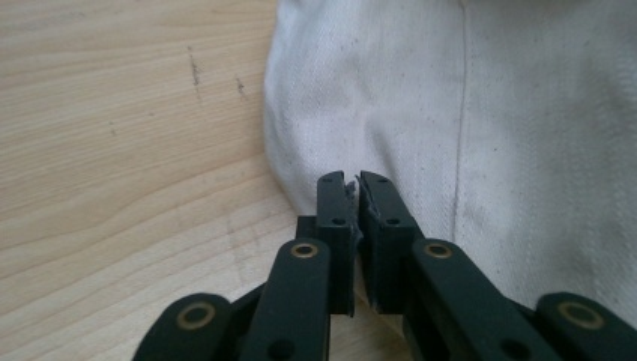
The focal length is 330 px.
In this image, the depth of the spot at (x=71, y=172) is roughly 14.2 centimeters.
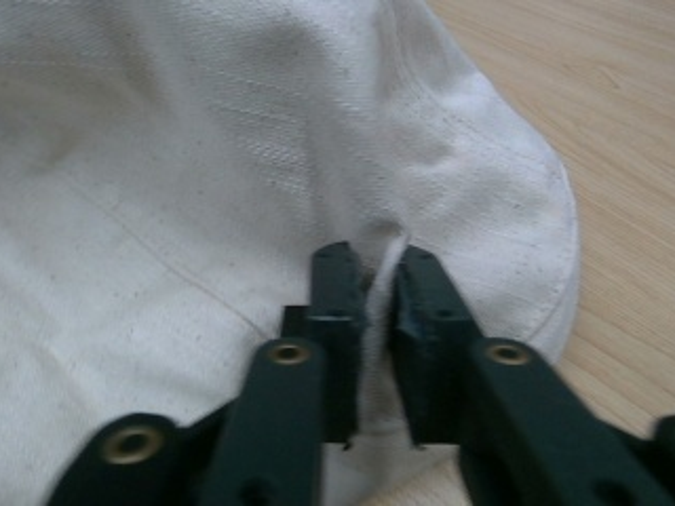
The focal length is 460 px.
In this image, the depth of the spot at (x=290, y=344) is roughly 7.2 centimeters.
